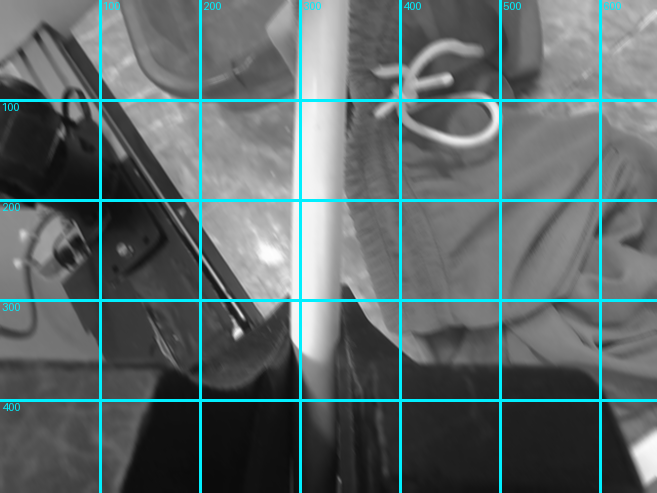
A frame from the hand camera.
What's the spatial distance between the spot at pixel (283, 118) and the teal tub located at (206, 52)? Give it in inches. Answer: 5.3
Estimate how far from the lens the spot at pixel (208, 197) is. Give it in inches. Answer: 14.8
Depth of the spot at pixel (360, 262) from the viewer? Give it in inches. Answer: 12.3
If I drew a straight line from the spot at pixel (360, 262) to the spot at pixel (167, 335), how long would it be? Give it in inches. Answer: 7.0
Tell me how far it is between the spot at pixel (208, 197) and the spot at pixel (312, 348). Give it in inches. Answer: 12.4
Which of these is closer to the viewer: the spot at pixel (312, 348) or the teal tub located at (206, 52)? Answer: spot at pixel (312, 348)
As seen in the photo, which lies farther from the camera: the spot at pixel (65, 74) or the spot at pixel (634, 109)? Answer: spot at pixel (65, 74)
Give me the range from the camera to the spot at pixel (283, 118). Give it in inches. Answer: 14.6
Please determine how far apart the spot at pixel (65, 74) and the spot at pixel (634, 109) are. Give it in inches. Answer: 23.4
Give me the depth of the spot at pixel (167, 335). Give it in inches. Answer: 13.6
